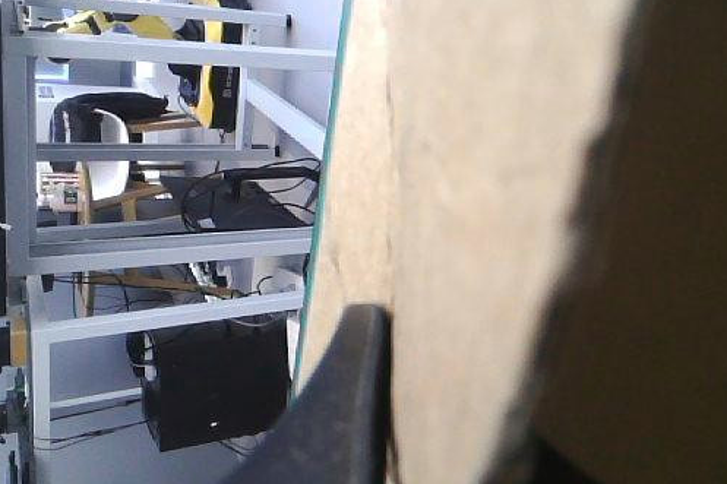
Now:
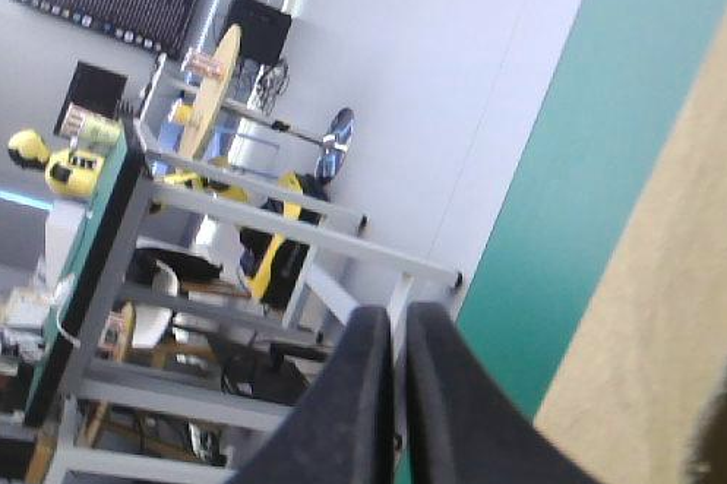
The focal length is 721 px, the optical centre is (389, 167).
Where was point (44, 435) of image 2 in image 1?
[14, 318]
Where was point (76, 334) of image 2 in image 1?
[4, 219]
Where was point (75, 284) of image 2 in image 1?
out of view
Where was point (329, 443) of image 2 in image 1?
on the gripper
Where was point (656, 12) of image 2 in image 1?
out of view
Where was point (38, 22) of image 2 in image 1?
out of view
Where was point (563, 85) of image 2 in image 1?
out of view
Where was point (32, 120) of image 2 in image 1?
out of view
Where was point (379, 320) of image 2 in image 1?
on the gripper
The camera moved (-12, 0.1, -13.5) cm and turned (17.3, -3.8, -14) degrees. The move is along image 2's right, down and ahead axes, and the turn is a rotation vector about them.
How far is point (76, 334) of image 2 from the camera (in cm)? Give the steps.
Match in image 1: (4, 219)
Lens distortion: small
With the camera's turn undone = (4, 219) rotated by (-17.3, 3.8, 14) degrees = (18, 348)
Disparity in x = 18 - 76 = -58 px
Pixels from centre = 18 - 389 = -371 px
Depth = (focal length * move right - pixels from centre * move ahead) / disparity = (721 * (-12) - (-371) * (-13.5)) / (-58) = (-8652 - 5008.5) / (-58) = -13660.5 / (-58) = 235.5 cm
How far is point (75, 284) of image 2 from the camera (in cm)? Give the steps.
Match in image 1: out of view, so can't triangulate
Depth by eye ≈ 235.5 cm
